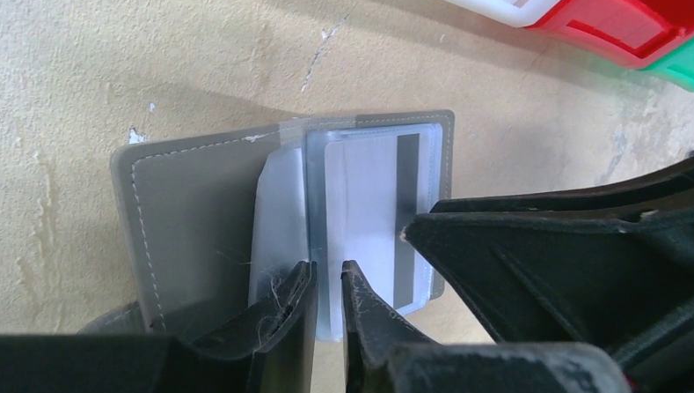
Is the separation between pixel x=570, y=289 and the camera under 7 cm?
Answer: No.
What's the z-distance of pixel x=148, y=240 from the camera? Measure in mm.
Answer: About 126 mm.
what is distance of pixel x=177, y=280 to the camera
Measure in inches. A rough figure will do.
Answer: About 5 in.
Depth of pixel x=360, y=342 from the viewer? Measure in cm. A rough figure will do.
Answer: About 7 cm.
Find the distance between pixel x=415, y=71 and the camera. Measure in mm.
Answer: About 175 mm.
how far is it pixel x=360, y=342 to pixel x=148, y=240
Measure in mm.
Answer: About 89 mm.
